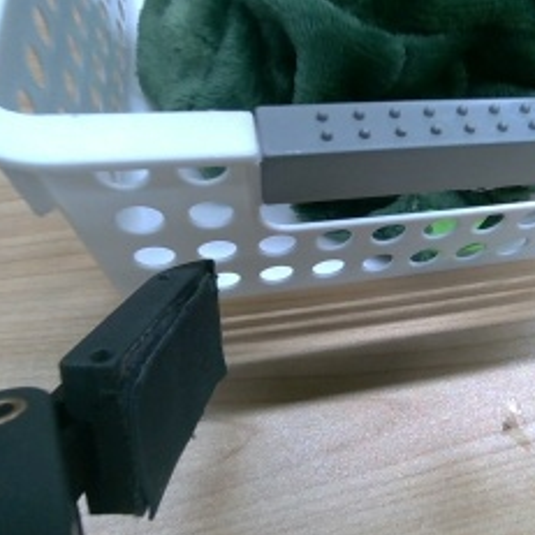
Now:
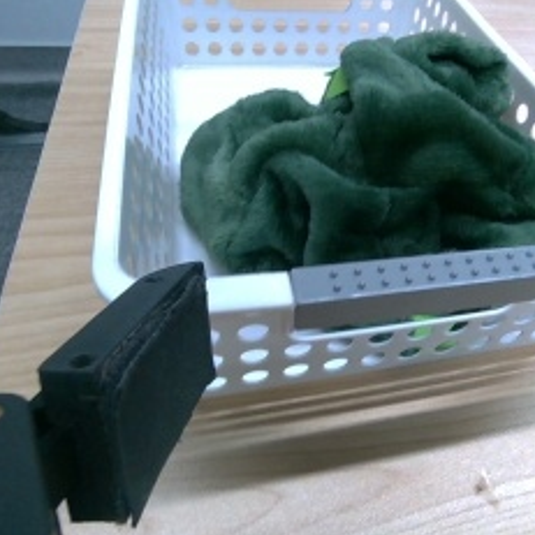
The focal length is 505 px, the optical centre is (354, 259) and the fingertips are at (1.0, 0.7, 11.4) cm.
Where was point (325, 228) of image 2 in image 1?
[316, 81]
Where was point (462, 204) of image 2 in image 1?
[497, 70]
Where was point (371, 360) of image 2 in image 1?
[375, 264]
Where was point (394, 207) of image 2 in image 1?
[411, 62]
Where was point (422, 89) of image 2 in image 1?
out of view
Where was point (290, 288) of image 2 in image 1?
[255, 132]
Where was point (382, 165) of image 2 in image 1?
[396, 1]
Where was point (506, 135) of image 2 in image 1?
out of view
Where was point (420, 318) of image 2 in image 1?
[443, 202]
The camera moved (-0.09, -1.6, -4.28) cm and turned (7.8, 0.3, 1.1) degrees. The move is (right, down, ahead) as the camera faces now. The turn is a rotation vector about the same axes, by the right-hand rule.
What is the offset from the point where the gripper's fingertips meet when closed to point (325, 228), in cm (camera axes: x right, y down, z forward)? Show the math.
Match in image 1: (316, 81)
Lens distortion: small
Without the rotation = (316, 81) rotated by (-7.8, -0.3, -1.1) degrees = (312, 156)
Shift in y = 156 - 228 = -72 px
Pixels from centre = 156 - 259 = -103 px
Depth = (focal length × move down - pixels from centre × move ahead) / shift = (505 × (-1.6) - (-103) × (-4.28)) / (-72) = (-808 - 440.84) / (-72) = -1248.84 / (-72) = 17.3 cm
Right of the camera = (x - centre x) × depth / focal length = (325 - 354) × 17.3 / 505 = -1.0 cm
Down from the camera = (y - centre y) × depth / focal length = (228 - 259) × 17.3 / 505 = -1.1 cm
Offset = (right, down, depth) - fingertips = (-1.0, -1.1, 17.3) - (1.0, 0.7, 11.4) = (-2.0, -1.8, 5.9) cm
Between the fingers? no
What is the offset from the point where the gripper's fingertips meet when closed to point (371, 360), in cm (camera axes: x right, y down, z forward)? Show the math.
Match in image 1: (375, 264)
Lens distortion: small
Without the rotation = (375, 264) rotated by (-7.8, -0.3, -1.1) degrees = (373, 333)
Shift in y = 333 - 360 = -27 px
Pixels from centre = 333 - 259 = 74 px
Depth = (focal length × move down - pixels from centre × move ahead) / shift = (505 × (-1.6) - 74 × (-4.28)) / (-27) = (-808 - (-316.72)) / (-27) = -491.28 / (-27) = 18.2 cm
Right of the camera = (x - centre x) × depth / focal length = (371 - 354) × 18.2 / 505 = 0.6 cm
Down from the camera = (y - centre y) × depth / focal length = (360 - 259) × 18.2 / 505 = 3.6 cm
Offset = (right, down, depth) - fingertips = (0.6, 3.6, 18.2) - (1.0, 0.7, 11.4) = (-0.4, 2.9, 6.8) cm
Between the fingers? no
